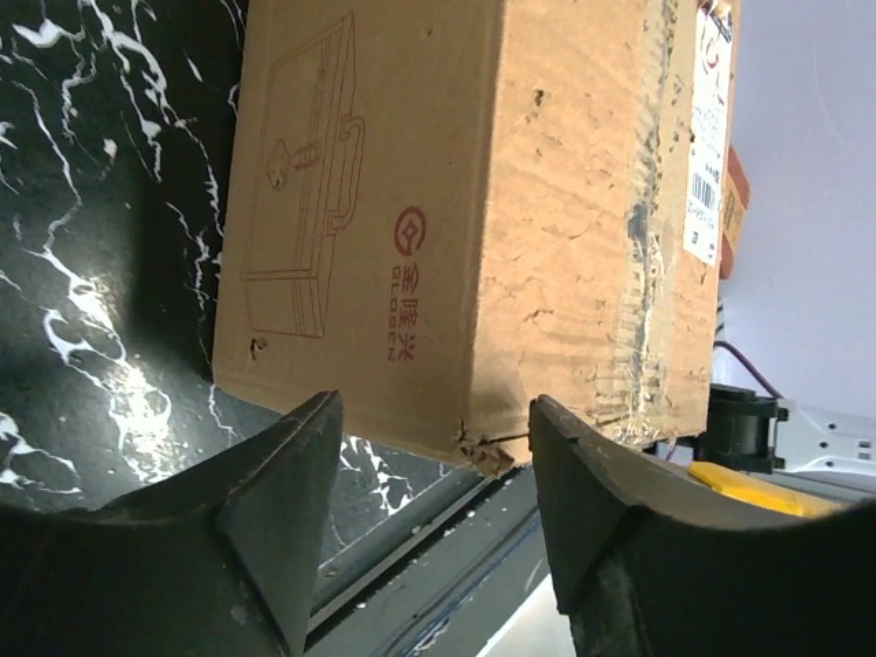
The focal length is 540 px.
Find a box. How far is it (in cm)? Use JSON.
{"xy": [463, 222], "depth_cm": 14.5}
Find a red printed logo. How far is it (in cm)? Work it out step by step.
Pixel: (412, 219)
Opposite edges: (410, 207), (410, 255)
Size in pixels = 255 - 207 = 48 px
Actual size ≈ 1.5 cm
Distance = focal length × actual size / size in pixels = 540 × 1.5 / 48 = 16.9 cm
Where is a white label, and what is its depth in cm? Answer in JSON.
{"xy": [713, 30], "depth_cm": 24.3}
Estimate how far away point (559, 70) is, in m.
0.16
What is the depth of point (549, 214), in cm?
16.0
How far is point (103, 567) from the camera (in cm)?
4.9
